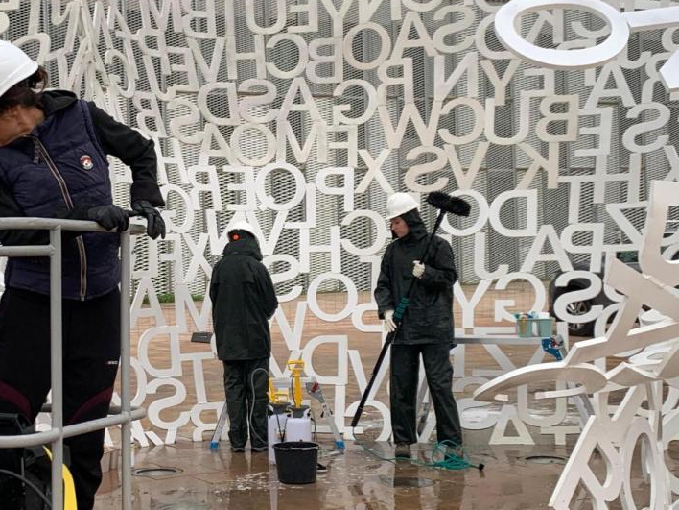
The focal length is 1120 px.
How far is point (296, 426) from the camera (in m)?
7.605
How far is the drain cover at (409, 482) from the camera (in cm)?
743.8
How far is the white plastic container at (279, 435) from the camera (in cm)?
780.1
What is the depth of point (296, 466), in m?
7.355
